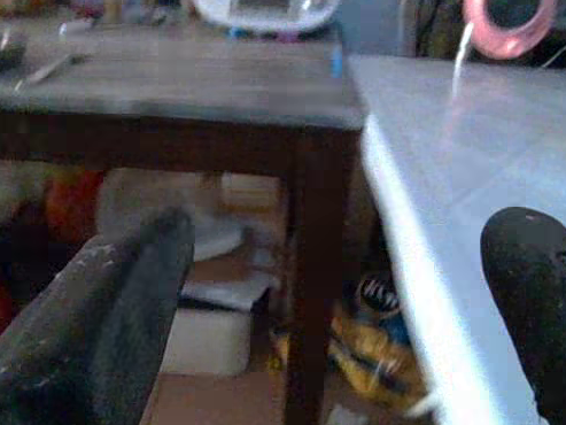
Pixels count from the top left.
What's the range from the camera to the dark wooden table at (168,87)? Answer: Approx. 54.1 centimeters.
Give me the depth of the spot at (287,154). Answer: Approx. 51.2 centimeters.
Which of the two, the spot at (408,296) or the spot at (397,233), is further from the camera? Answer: The spot at (397,233).
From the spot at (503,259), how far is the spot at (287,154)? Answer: Approx. 42.9 centimeters.
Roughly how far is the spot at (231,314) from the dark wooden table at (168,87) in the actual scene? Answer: Approx. 53.0 centimeters.
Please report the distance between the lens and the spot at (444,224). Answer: Approx. 29.6 centimeters.
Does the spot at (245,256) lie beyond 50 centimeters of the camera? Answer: Yes.
